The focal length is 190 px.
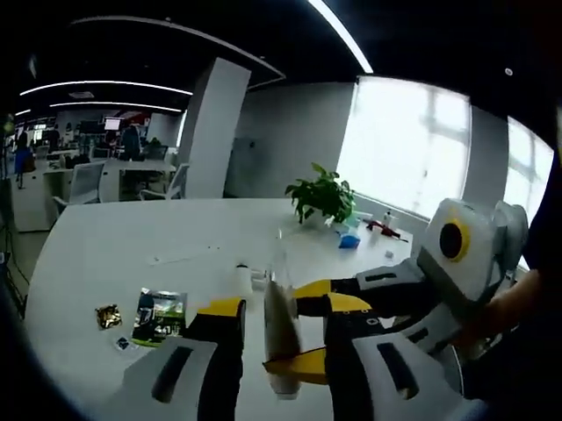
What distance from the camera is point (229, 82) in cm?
245.4

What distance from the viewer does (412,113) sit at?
177.6 centimetres

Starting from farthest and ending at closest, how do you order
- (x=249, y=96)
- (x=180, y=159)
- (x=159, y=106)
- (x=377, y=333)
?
(x=159, y=106) > (x=249, y=96) > (x=180, y=159) > (x=377, y=333)

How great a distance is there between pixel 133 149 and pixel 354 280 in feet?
15.043

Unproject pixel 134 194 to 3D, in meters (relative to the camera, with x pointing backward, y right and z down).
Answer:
(-2.682, -2.855, -0.312)

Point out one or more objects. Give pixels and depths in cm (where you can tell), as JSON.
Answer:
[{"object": "white bottle", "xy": [243, 279], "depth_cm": 44.0}, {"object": "small gold wrapper", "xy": [108, 316]}, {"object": "potted plant", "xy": [323, 195], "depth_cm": 97.9}, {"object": "green-black sachet", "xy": [158, 316], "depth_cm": 27.2}, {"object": "large white table", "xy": [132, 254], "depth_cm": 41.5}, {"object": "tube", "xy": [279, 338], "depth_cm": 8.8}]

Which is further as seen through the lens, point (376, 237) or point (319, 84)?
point (319, 84)

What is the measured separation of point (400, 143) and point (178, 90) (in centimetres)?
541.0

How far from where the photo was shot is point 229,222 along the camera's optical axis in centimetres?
87.0

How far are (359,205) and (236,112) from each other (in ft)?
8.122

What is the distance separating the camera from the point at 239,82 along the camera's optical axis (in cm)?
255.7

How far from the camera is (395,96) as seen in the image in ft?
6.147

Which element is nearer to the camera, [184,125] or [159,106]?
[184,125]

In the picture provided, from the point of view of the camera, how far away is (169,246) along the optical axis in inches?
21.11

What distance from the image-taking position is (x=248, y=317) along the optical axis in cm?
36.4

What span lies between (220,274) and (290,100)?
3285 millimetres

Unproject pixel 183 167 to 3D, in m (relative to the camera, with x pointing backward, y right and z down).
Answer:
(-1.645, -1.017, -0.440)

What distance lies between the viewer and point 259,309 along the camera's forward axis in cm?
39.7
